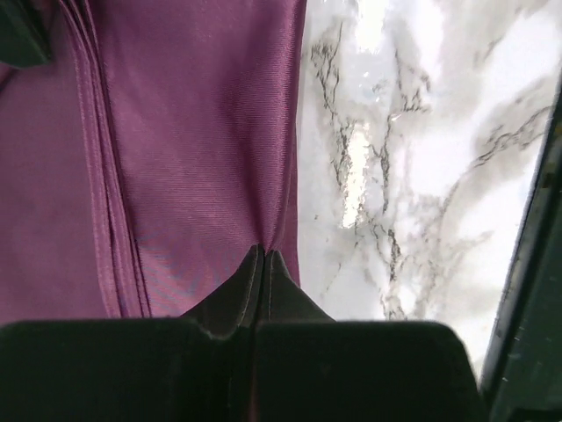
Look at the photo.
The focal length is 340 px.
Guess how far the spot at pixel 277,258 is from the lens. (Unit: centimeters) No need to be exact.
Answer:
The camera is 13 cm from the spot at pixel 277,258.
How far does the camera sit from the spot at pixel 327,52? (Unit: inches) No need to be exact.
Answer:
Maybe 6 in.
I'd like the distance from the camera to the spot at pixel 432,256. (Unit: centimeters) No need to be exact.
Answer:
Its depth is about 19 cm.
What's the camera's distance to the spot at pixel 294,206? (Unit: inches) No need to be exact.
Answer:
Approximately 7 in.
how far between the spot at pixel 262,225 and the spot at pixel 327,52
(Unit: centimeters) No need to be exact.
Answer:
Best guess: 8 cm.
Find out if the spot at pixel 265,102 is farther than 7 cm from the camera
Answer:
Yes.
